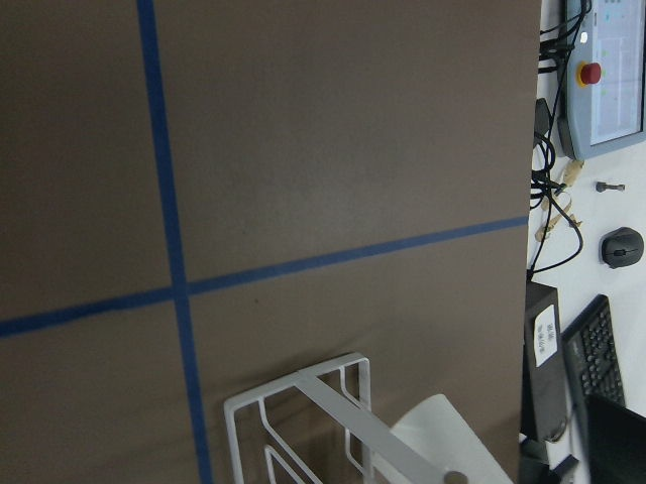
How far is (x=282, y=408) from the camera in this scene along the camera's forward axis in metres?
0.389

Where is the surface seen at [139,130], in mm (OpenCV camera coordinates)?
(-117, -70, 295)

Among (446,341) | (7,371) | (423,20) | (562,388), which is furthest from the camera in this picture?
(562,388)

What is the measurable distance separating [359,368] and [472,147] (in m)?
0.242

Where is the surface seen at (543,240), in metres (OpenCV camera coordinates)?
(0.340, 0.000, 0.724)

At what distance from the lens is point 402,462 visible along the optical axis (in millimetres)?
285

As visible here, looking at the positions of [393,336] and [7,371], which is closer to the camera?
[7,371]

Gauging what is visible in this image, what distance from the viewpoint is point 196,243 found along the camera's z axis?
1.074ft

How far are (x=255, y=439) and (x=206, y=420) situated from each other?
0.161ft

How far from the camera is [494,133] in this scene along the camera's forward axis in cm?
47.7

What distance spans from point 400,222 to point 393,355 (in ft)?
0.429

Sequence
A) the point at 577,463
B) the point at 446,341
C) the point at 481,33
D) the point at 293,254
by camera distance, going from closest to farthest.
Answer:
the point at 293,254 → the point at 481,33 → the point at 446,341 → the point at 577,463

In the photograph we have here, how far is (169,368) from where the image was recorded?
332 mm

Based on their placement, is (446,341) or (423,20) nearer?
(423,20)

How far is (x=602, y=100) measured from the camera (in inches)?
27.71

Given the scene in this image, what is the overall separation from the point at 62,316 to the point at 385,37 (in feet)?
1.036

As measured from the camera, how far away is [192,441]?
0.352 metres

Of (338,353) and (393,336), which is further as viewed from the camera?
(393,336)

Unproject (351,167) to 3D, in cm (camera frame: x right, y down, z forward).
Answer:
(2.3, -6.1, 38.9)

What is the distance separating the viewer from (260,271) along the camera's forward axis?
0.359 meters

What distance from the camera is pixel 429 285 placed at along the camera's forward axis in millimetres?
464

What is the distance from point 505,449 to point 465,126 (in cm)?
41.0

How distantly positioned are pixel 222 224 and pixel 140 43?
12.6 centimetres
